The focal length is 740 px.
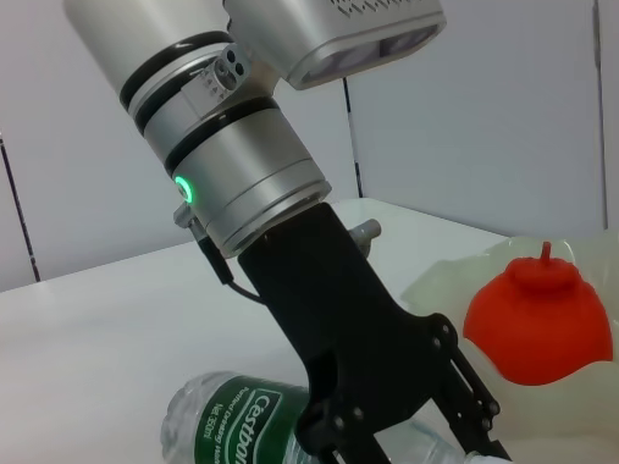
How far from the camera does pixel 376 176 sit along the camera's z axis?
95.1 centimetres

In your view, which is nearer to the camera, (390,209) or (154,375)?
(154,375)

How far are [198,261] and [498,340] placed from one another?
45.9 cm

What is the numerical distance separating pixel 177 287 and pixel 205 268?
0.181 ft

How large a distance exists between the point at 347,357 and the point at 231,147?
0.308 ft

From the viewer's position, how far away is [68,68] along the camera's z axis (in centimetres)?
84.4

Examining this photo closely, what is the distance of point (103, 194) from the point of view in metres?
0.899

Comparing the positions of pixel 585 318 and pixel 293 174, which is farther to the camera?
pixel 585 318

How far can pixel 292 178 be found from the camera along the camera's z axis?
0.972 feet

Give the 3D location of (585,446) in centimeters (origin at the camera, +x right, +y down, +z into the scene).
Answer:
(14.5, 11.2, 38.6)

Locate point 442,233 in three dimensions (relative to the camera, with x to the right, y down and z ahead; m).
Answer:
(0.143, 0.002, 0.786)

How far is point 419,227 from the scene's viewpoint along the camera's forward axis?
0.820 metres

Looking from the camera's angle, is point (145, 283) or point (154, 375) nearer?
point (154, 375)

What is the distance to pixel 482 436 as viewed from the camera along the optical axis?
12.31 inches

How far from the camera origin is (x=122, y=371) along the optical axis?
1.928ft

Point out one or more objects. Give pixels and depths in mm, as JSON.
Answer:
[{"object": "orange", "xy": [540, 321], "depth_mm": 433}]

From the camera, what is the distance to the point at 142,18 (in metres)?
0.303

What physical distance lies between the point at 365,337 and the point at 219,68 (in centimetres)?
11.9
